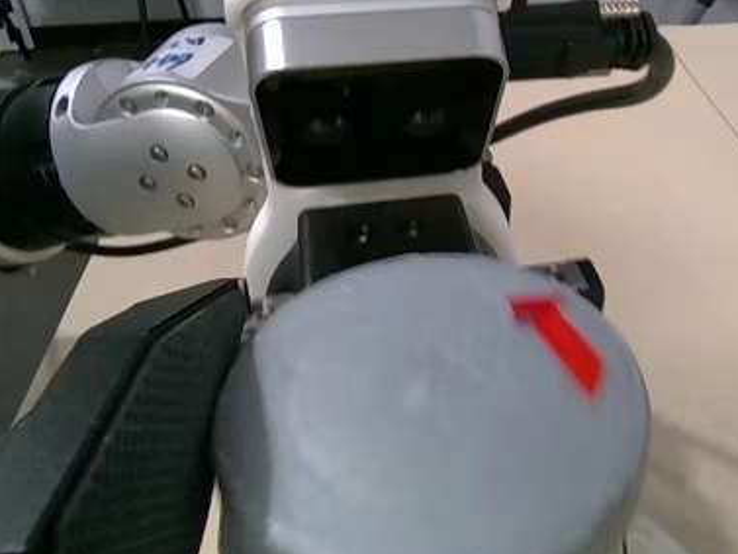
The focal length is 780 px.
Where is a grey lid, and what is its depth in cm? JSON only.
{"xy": [419, 468], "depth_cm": 7.4}
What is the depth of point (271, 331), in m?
0.09
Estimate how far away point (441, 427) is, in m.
0.08
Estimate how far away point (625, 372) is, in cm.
8.6
